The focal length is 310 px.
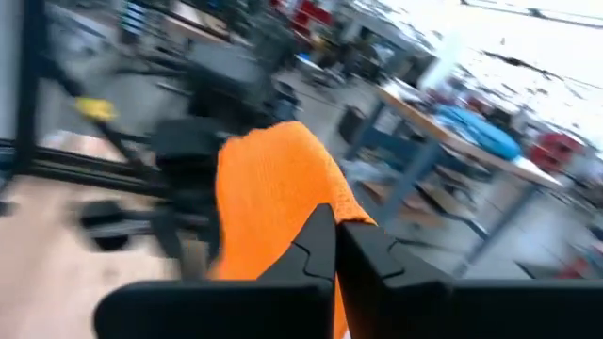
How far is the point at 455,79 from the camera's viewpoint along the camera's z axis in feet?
13.39

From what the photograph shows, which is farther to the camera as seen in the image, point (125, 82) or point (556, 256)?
point (556, 256)

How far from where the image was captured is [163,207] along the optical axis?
0.24 m

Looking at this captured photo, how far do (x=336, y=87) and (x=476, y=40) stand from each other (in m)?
2.17

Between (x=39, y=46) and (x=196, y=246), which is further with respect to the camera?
(x=39, y=46)

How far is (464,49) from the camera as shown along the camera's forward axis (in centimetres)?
415.5

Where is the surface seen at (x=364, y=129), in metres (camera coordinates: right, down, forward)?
(0.445, -0.269, 2.146)

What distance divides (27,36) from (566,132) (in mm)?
5039

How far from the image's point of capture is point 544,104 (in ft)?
12.57

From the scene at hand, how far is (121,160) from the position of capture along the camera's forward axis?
683 millimetres

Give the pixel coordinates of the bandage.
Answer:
(273, 188)

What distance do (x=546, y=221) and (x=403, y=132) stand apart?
125.91 inches

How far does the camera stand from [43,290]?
41.3 centimetres

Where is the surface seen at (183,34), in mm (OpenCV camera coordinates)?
(-699, -796, 1814)

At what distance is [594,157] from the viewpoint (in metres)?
3.77

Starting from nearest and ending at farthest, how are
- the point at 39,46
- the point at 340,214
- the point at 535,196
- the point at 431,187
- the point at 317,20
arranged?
the point at 340,214, the point at 39,46, the point at 535,196, the point at 431,187, the point at 317,20

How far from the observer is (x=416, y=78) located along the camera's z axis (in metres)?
4.14

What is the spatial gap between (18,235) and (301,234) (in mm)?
575
